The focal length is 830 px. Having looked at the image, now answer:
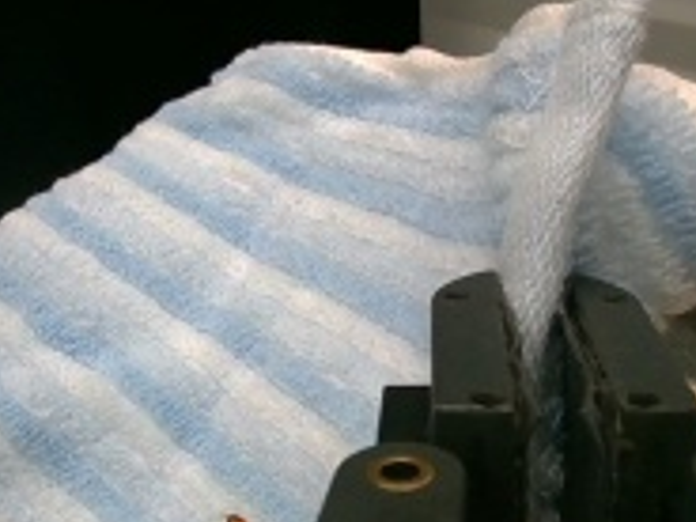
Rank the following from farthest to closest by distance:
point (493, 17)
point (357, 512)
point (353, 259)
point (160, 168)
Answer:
point (493, 17), point (160, 168), point (353, 259), point (357, 512)

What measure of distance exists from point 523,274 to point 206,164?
3.95 inches

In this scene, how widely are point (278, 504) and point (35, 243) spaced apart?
3.24 inches

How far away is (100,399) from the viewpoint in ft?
0.50

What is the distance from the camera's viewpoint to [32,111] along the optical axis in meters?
1.20

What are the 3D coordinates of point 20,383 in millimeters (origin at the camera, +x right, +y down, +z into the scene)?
(-57, 22, 153)

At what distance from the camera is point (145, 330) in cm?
16.7

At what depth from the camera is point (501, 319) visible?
9.9 centimetres

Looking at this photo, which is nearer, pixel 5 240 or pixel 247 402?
pixel 247 402

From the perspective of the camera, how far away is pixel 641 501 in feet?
0.25

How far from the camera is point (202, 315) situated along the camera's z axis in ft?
0.55

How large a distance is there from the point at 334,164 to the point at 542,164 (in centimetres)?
7.2

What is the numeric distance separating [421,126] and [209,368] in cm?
7.3

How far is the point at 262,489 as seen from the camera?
0.13 m

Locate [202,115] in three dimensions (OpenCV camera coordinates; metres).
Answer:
(-0.034, -0.035, 0.203)

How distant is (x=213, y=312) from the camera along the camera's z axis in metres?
0.17

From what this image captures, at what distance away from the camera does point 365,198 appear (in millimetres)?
180

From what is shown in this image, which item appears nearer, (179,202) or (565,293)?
(565,293)

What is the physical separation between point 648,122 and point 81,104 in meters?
1.21

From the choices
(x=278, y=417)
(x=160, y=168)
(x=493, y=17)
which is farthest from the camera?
(x=493, y=17)

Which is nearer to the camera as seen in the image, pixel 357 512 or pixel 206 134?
pixel 357 512

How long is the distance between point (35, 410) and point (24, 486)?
0.01 meters

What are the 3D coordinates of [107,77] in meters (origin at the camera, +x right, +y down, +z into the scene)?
(-0.341, -0.264, 1.251)
